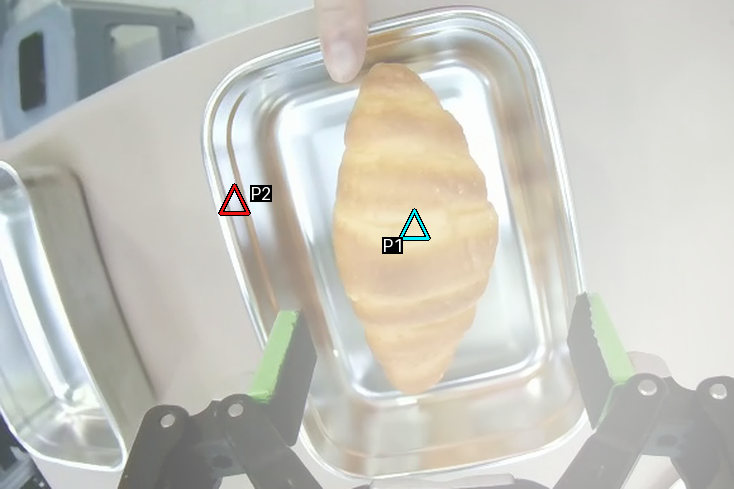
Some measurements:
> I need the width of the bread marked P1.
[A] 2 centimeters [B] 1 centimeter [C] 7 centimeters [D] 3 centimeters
C
